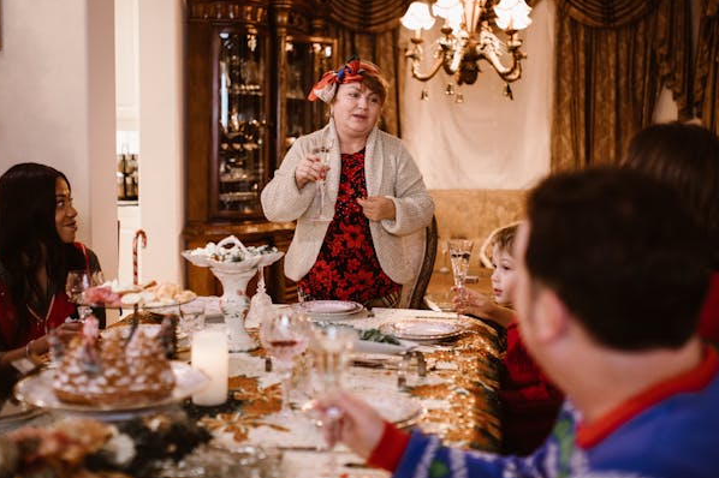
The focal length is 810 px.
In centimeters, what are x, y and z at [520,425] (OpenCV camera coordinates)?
(40, 47, 206)

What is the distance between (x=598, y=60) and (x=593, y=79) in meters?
0.15

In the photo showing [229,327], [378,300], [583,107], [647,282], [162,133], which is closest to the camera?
[647,282]

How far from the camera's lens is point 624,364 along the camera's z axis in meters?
0.88

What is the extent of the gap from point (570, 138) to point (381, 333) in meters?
4.71

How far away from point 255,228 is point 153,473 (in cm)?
392

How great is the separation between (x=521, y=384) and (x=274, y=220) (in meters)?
1.35

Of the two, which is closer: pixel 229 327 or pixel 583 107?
pixel 229 327

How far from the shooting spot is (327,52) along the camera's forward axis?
5712 millimetres

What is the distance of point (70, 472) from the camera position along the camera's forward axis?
42.2 inches

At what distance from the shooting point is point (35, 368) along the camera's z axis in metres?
1.79

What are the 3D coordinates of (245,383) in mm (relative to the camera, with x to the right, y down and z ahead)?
(-256, 326, 1820)

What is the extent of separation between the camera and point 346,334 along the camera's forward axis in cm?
145

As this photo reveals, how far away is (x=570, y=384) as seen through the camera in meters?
0.93

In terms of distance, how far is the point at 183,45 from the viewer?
16.4 ft

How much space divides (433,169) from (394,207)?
12.3 ft

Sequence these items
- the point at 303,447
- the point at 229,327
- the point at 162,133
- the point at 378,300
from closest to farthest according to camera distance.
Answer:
the point at 303,447
the point at 229,327
the point at 378,300
the point at 162,133

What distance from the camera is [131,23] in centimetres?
565

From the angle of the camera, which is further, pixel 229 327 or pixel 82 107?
pixel 82 107

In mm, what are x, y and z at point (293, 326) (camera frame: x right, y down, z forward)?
(-133, 176, 1638)

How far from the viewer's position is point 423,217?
3.10 m

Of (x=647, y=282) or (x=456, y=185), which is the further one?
(x=456, y=185)

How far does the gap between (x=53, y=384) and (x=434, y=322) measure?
126cm
